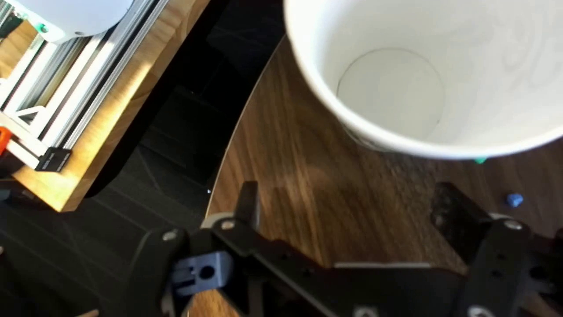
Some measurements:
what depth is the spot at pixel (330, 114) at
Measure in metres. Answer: 0.199 metres
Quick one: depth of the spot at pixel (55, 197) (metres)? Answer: 0.483 metres
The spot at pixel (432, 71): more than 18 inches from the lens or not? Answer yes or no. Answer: no
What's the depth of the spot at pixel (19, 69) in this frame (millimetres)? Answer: 467 millimetres
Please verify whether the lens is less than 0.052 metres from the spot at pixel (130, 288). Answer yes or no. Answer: no
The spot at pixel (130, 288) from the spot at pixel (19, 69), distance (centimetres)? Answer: 53.8 centimetres
